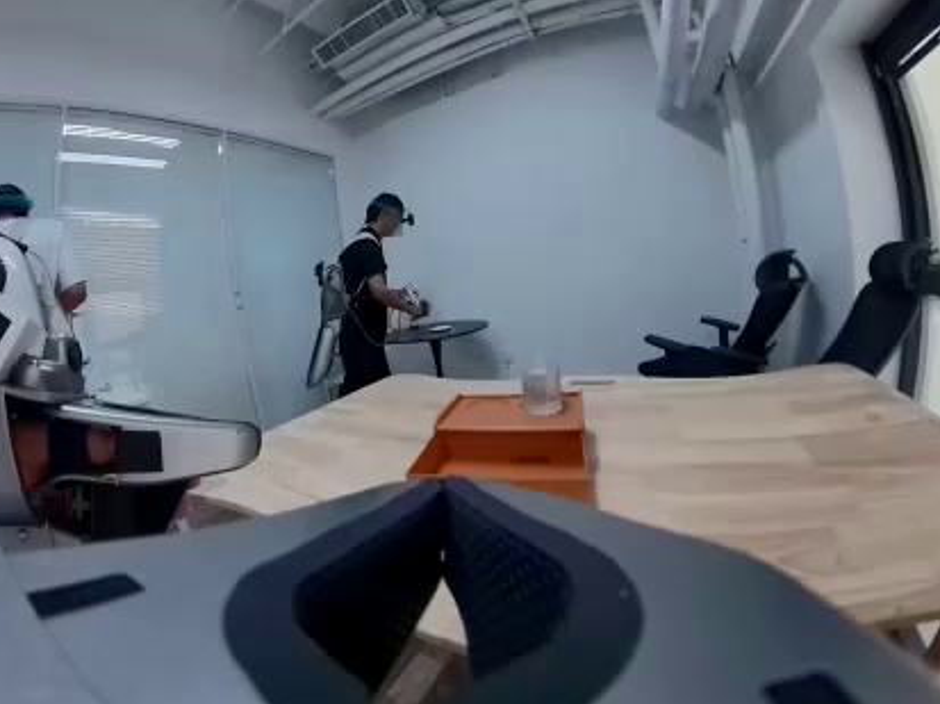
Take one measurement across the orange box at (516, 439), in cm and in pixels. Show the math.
Real size ≈ 24.3 cm
Opposite edges: (435, 428), (586, 449)
Size in the image = √((586 − 435)² + (449 − 428)²) = 152 px
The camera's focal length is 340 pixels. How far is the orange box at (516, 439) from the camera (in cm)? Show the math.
Depth = focal length × real size ÷ size in the image = 340 × 24.3 ÷ 152 = 54.4 cm
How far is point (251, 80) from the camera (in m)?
2.251
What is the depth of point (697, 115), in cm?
177.8
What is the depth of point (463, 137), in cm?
261.3
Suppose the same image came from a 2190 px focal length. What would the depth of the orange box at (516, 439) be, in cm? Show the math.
Depth = focal length × real size ÷ size in the image = 2190 × 24.3 ÷ 152 = 350.1 cm
